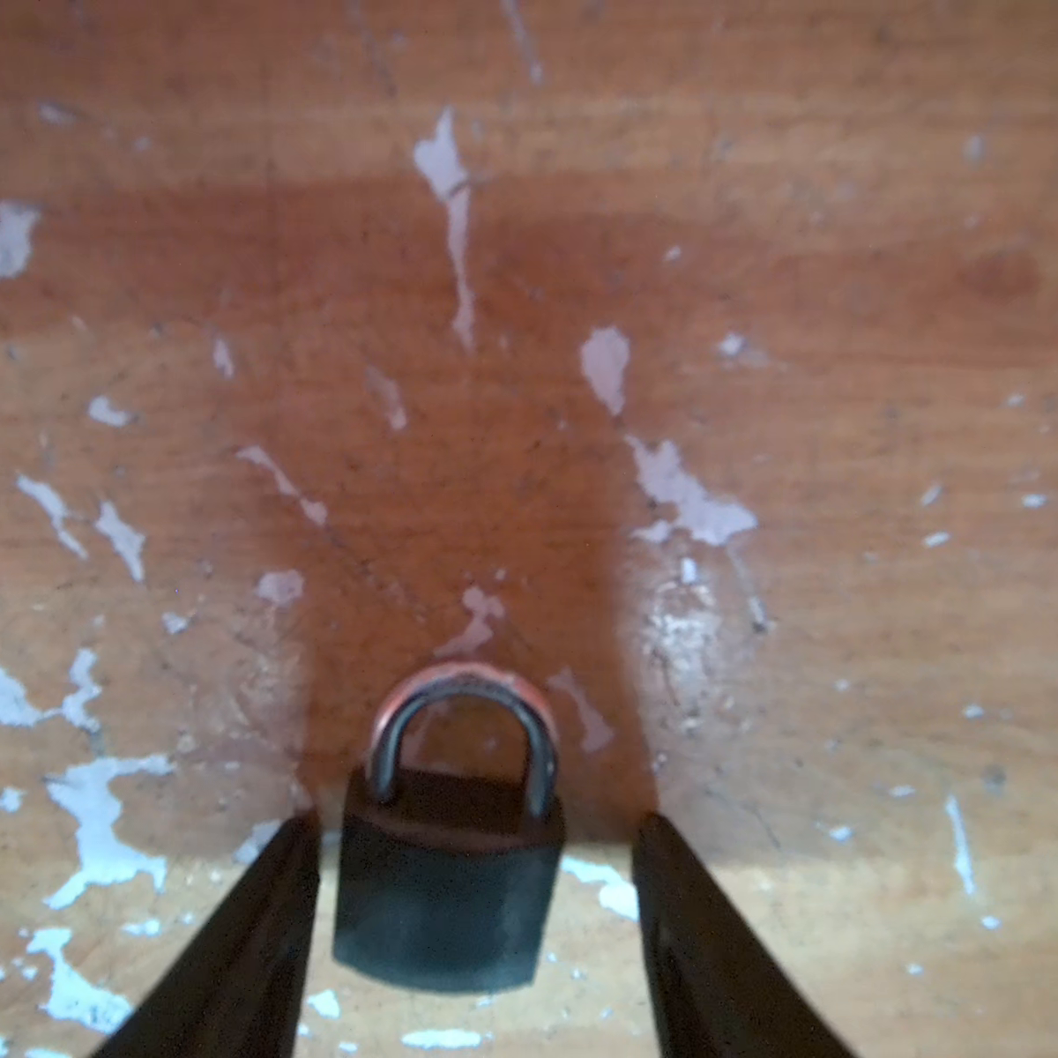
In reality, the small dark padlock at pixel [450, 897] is 3.1 cm wide.
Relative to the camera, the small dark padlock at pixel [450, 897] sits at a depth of 8.0 cm.
